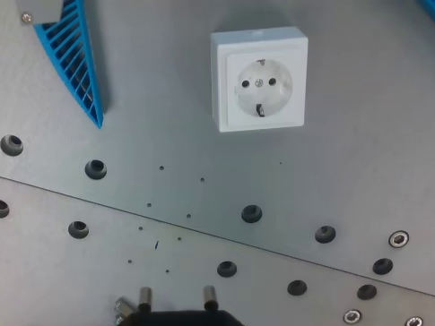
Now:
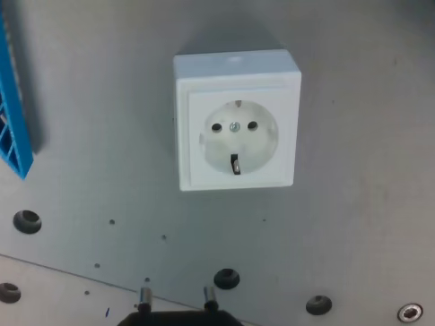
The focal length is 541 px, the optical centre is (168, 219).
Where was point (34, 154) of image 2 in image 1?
[104, 113]
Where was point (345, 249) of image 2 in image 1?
[345, 185]
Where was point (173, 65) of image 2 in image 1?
[210, 39]
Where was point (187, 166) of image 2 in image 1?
[225, 111]
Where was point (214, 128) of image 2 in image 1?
[244, 84]
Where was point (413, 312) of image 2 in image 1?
[401, 238]
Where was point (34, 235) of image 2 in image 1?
[100, 181]
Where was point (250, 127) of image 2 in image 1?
[270, 83]
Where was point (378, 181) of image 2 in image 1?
[368, 128]
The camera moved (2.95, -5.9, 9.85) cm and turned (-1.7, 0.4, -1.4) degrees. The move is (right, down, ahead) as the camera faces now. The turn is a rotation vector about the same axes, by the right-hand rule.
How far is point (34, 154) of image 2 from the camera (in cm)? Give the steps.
Match in image 1: (104, 113)
Lens distortion: small
Corrected for the turn = (104, 113) rotated by (1.7, -0.4, 1.4) degrees = (103, 95)
Shift in x = 103 − 34 = 69 px
Pixels from centre = 103 − 168 = -65 px
Depth = (focal length × move right − pixels from centre × move ahead) / shift = (541 × 2.95 − (-65) × 9.85) / 69 = (1595.95 − (-640.25)) / 69 = 2236.2 / 69 = 32.4 cm
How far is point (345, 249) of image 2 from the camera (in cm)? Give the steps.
Match in image 1: (345, 185)
Lens distortion: small
Corrected for the turn = (345, 185) rotated by (1.7, -0.4, 1.4) degrees = (342, 173)
Shift in y = 173 − 249 = -76 px
Pixels from centre = 173 − 219 = -46 px
Depth = (focal length × move down − pixels from centre × move ahead) / shift = (541 × (-5.9) − (-46) × 9.85) / (-76) = (-3191.9 − (-453.1)) / (-76) = -2738.8 / (-76) = 36.0 cm
